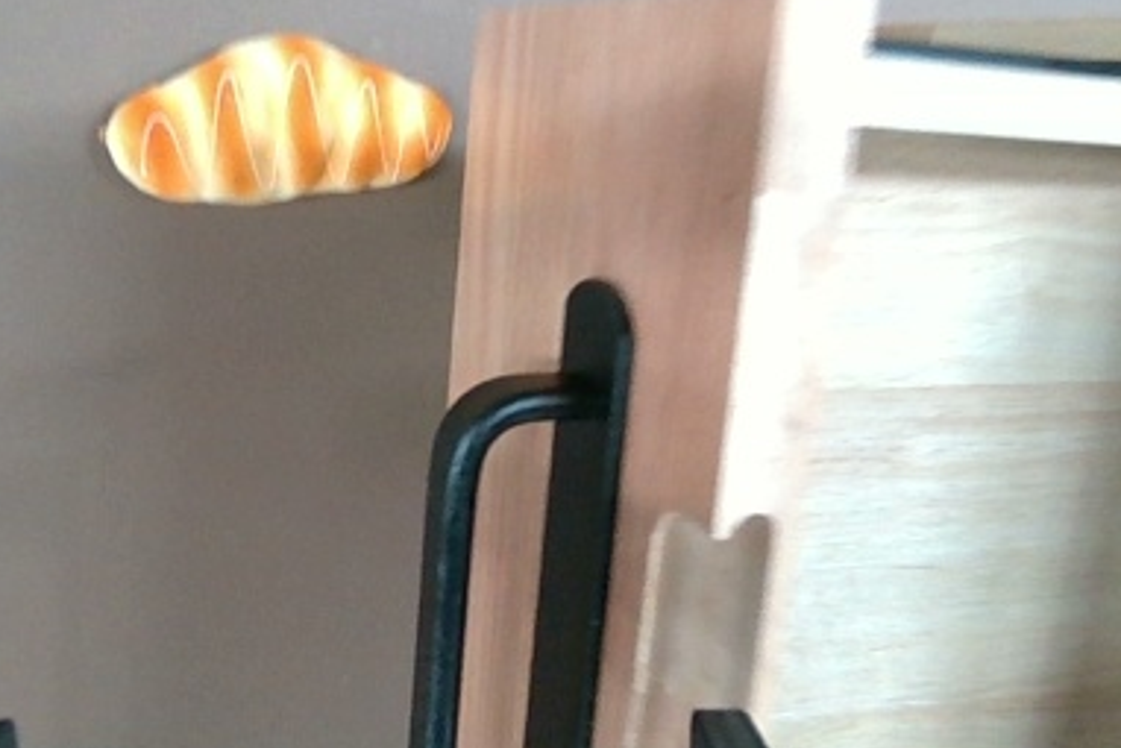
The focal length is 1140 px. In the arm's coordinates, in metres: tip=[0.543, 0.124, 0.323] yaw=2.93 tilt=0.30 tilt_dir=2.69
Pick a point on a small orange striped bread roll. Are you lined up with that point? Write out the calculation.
Small orange striped bread roll: pixel (277, 121)
Where the gripper would land: (166, 270)
Gap right in the picture ≈ 0.042 m
Gap up in the picture ≈ 0.060 m
Picture right, in the arm's axes = (cos(yaw), sin(yaw)) = (cos(2.93), sin(2.93)) = (-0.978, 0.210)
Picture up, in the arm's axes = (-sin(yaw), cos(yaw)) = (-0.210, -0.978)
Move = gap right × picture right + gap up × picture up = 0.042 × (-0.978, 0.210) + 0.060 × (-0.210, -0.978) = (-0.054, -0.050) m
New position = tip + move = (0.543, 0.124) + (-0.054, -0.050) = (0.489, 0.074) m
Length of the move = √((-0.054)² + (-0.050)²) = 0.074 m
Lined up (within 0.02 m)? 0.074 ≥ 0.02, so no
